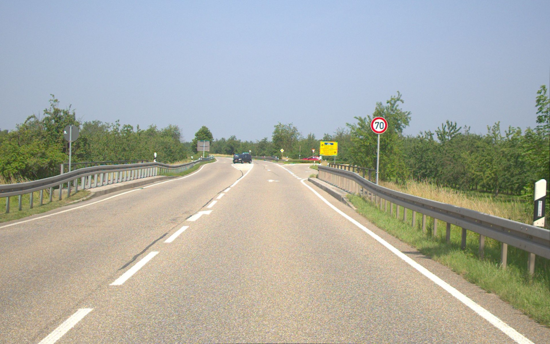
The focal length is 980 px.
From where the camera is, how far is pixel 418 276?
1262 cm

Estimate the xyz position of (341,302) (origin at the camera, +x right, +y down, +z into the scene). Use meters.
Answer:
(0.73, 1.41, 10.44)

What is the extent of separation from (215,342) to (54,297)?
308 cm

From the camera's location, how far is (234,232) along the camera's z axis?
19706mm

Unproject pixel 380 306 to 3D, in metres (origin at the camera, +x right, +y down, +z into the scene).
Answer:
(1.11, 1.42, 10.12)

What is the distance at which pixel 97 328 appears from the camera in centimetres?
865

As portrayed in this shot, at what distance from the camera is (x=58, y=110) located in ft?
245

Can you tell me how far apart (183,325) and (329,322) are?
1.35 metres

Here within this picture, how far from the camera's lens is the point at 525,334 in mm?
8600

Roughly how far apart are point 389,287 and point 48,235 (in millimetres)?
8759

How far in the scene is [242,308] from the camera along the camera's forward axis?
32.5 ft

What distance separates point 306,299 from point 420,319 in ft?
5.39

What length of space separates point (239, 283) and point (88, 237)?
22.7 feet

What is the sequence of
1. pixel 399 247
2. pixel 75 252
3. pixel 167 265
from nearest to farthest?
pixel 167 265 → pixel 75 252 → pixel 399 247

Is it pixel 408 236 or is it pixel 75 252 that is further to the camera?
pixel 408 236

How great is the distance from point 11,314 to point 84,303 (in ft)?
3.10

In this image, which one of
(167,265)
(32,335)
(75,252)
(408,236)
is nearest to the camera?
(32,335)

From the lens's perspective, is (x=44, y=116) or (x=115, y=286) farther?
(x=44, y=116)

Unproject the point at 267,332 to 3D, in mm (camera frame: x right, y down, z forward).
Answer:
(-53, 1413, 8515)

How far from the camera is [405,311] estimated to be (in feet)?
32.4

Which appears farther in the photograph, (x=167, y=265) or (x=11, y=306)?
(x=167, y=265)

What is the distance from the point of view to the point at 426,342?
8218 millimetres

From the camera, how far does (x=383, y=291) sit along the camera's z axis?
11318 mm
